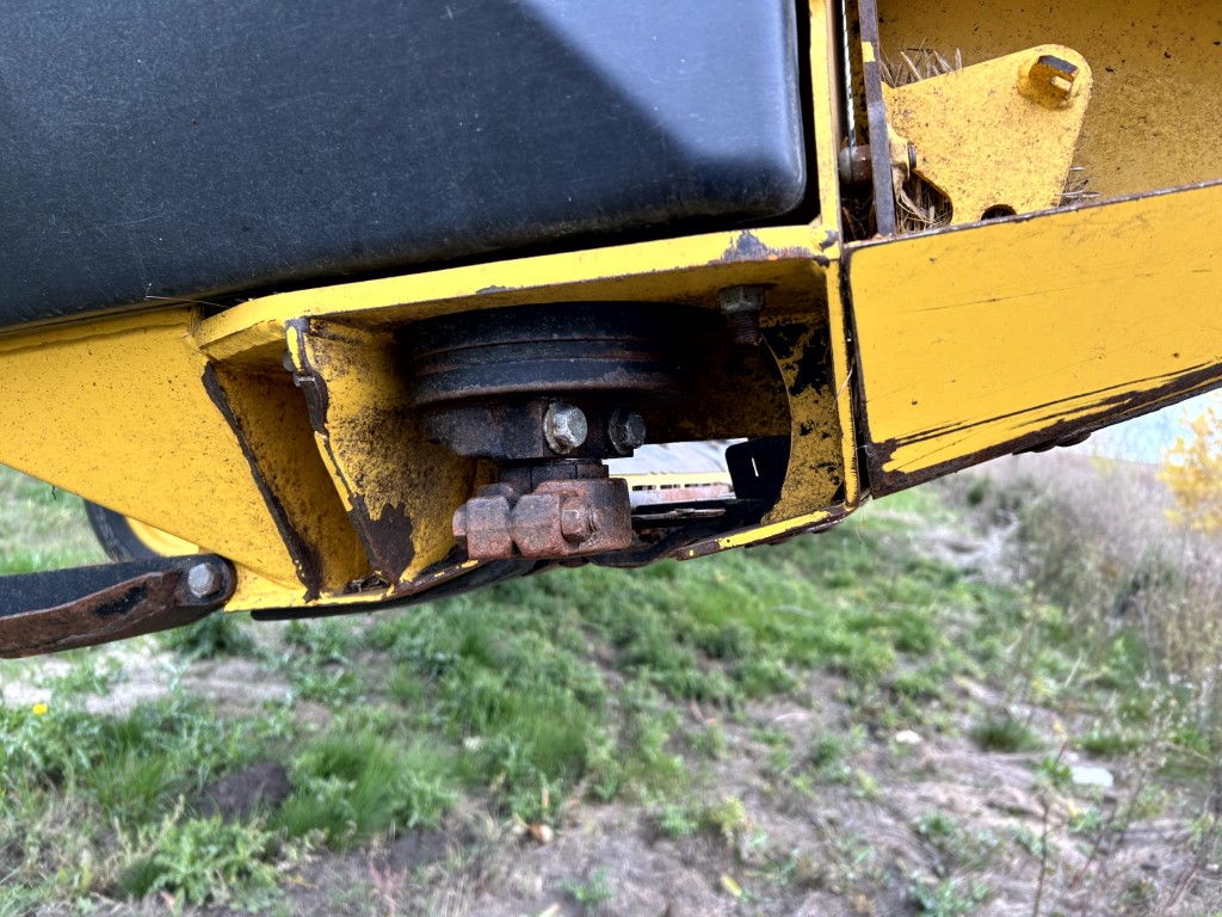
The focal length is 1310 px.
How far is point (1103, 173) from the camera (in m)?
1.118
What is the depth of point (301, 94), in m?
0.896
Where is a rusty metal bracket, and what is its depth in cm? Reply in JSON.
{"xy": [547, 519], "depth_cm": 93.0}
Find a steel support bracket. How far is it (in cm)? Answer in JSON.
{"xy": [998, 131], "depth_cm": 96.7}
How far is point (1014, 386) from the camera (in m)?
0.896
